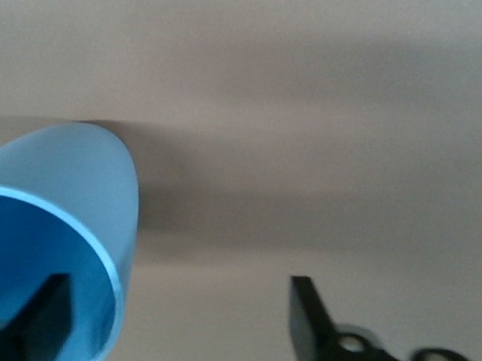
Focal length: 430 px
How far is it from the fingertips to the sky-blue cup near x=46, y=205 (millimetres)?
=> Distance is 70 mm.
